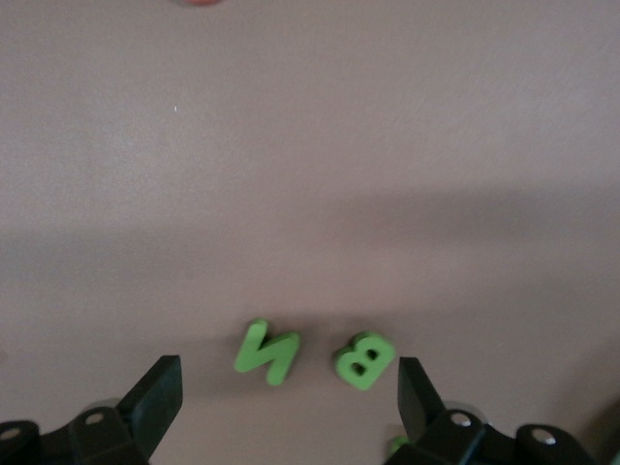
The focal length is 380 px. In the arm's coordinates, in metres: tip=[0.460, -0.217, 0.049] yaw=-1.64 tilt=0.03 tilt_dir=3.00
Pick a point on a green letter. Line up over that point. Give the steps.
Green letter: at (278, 351)
Spot straight below the gripper: (295, 331)
Offset right in the picture ~ -0.010 m
Offset up in the picture ~ -0.010 m
Picture right, in the arm's axes = (cos(yaw), sin(yaw)) = (cos(-1.64), sin(-1.64)) = (-0.069, -0.998)
Picture up, in the arm's axes = (-sin(yaw), cos(yaw)) = (0.998, -0.069)
Move = offset right * picture right + offset up * picture up = -0.010 * (-0.069, -0.998) + (-0.010) * (0.998, -0.069) = (-0.009, 0.011) m
Target = tip + move = (0.460, -0.217) + (-0.009, 0.011) = (0.451, -0.206) m
Distance to move = sqrt((-0.009)**2 + 0.011**2) = 0.014 m
Lined up before the move (within 0.02 m)? 0.014 < 0.02, so yes
